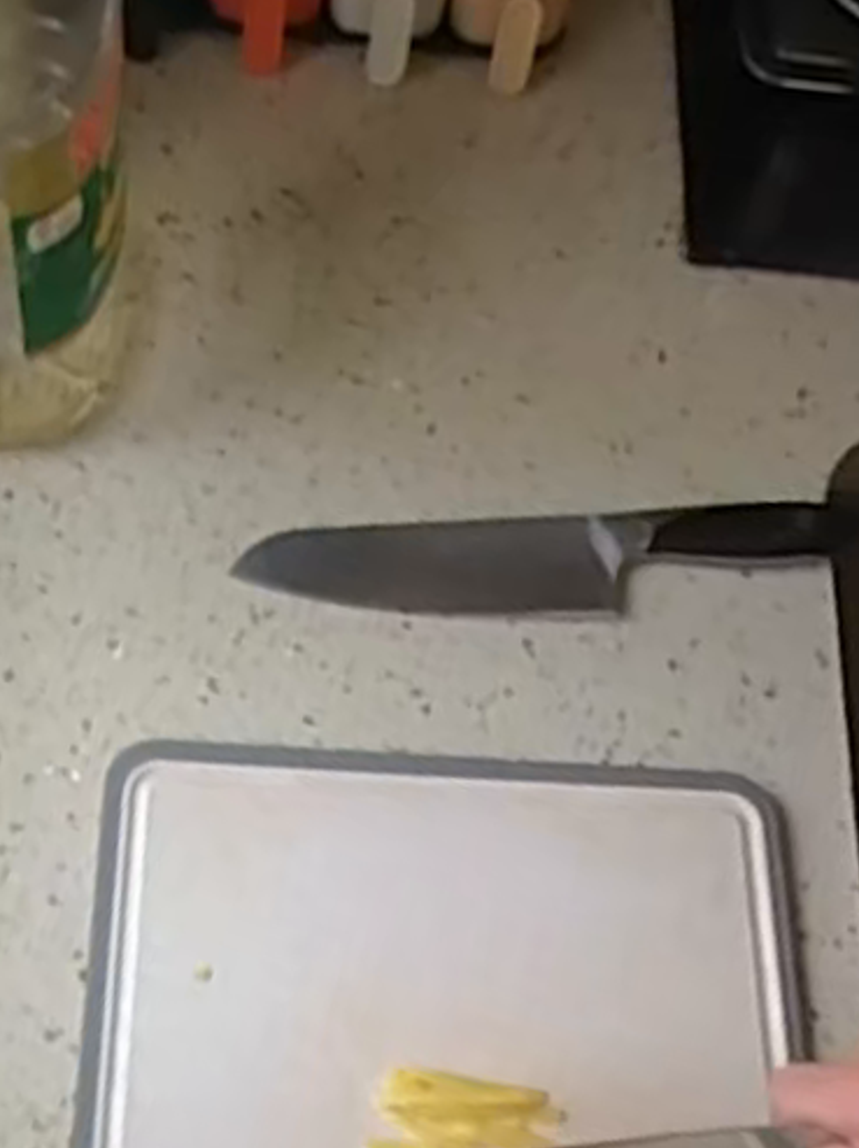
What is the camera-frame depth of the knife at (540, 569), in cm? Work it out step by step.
Edge pixels: (232, 573), (845, 541)
Physical span across the line of sight ≈ 28.3 cm
Span in the image = √((845 − 232)² + (573 − 541)²) = 614 px
Focal length ≈ 1530 px
Depth = focal length × physical span / span in the image = 1530 × 28.3 / 614 = 70.5 cm
